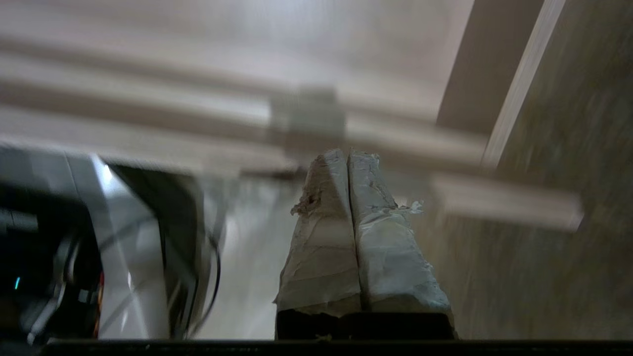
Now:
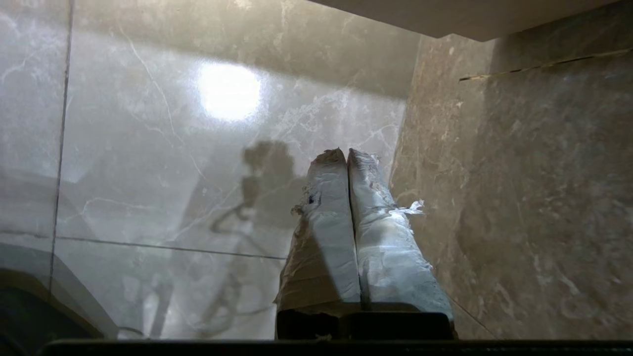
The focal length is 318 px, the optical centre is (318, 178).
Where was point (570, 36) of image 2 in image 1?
out of view
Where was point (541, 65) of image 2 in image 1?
out of view
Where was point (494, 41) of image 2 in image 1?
out of view
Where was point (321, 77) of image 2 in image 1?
out of view
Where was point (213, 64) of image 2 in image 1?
out of view
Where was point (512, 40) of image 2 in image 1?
out of view
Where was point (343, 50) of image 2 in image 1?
out of view
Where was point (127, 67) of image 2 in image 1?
out of view
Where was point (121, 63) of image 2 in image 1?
out of view
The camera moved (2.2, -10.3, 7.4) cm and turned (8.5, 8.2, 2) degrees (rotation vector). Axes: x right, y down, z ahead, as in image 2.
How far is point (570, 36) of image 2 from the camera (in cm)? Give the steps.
In image 1: out of view, so can't triangulate
Depth by eye ≈ 28.1 cm
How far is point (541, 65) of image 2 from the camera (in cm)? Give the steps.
In image 1: out of view, so can't triangulate
Depth by eye ≈ 30.9 cm
